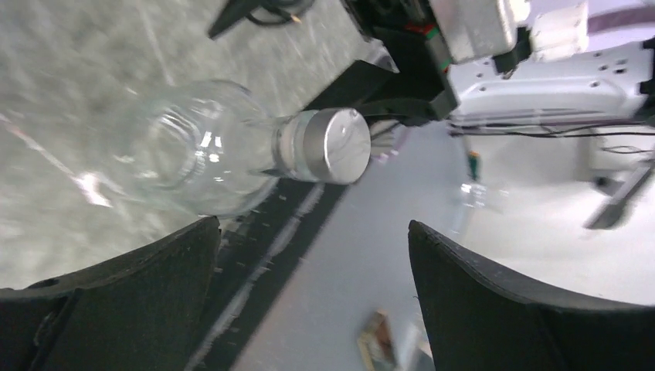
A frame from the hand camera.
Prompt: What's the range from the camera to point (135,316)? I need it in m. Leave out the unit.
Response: 0.086

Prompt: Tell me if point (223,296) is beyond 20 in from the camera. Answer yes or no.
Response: No

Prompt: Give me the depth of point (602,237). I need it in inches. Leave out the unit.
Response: 46.3

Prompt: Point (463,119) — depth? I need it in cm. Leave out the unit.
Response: 79.9

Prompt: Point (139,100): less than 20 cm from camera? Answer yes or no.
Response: No

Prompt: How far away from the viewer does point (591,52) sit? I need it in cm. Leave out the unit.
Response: 35.5

